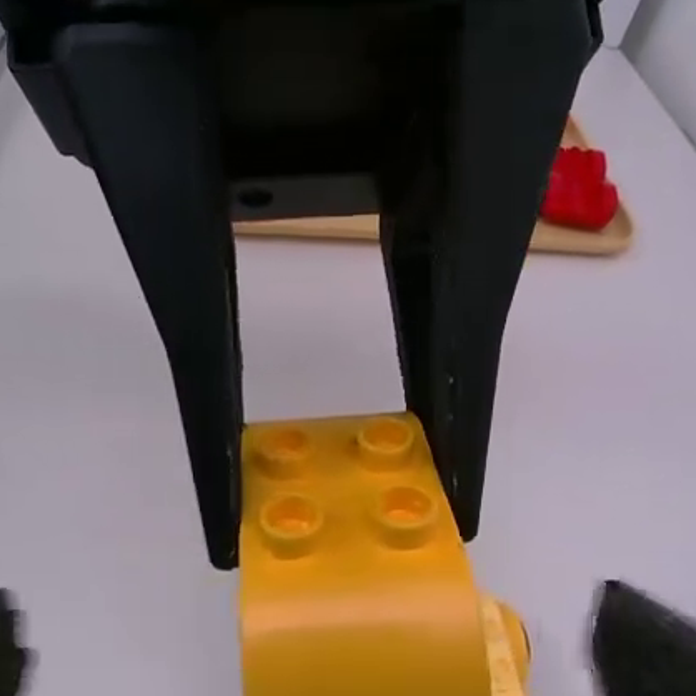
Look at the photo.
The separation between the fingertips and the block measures 1.4 centimeters.
